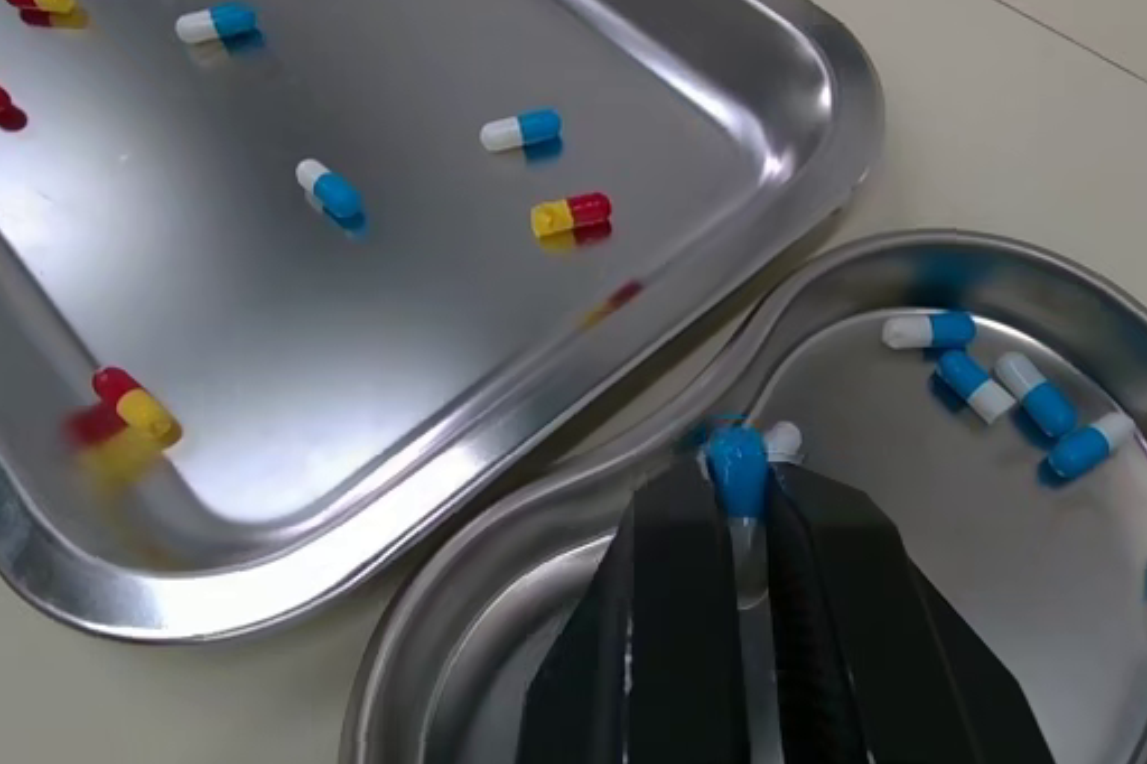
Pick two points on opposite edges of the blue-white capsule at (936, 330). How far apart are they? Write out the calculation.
Physical size ≈ 2.0 cm
Endpoints: (883, 333), (975, 328)
Apparent size = √((975 - 883)² + (333 - 328)²) = 92 px
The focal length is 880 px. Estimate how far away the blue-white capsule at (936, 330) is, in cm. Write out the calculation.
Depth = focal length · physical size / apparent size = 880 · 2.0 / 92 = 19.1 cm
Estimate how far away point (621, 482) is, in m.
0.164
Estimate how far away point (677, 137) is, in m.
0.230
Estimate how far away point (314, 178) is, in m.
0.211
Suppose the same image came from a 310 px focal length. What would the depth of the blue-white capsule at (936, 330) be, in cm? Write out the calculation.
Depth = focal length · physical size / apparent size = 310 · 2.0 / 92 = 6.7 cm
